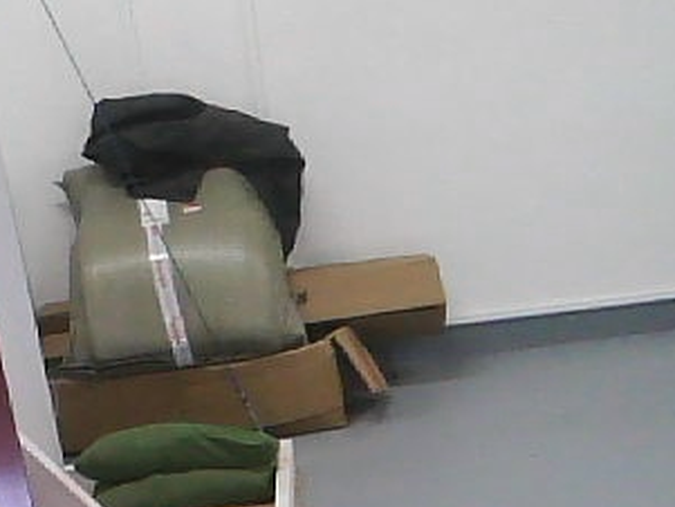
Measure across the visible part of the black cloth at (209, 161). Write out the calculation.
Real size ~ 62.7 cm
Endpoints: (92, 117), (300, 196)
Apparent size = sqrt((300 - 92)**2 + (196 - 117)**2) = 222 px
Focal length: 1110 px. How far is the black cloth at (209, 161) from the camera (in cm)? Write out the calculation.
Depth = focal length * real size / apparent size = 1110 * 62.7 / 222 = 313.5 cm
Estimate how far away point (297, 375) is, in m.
3.025
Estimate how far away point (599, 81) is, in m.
3.386
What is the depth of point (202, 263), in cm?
297.8
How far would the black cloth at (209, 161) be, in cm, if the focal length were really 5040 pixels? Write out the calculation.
Depth = focal length * real size / apparent size = 5040 * 62.7 / 222 = 1423.5 cm
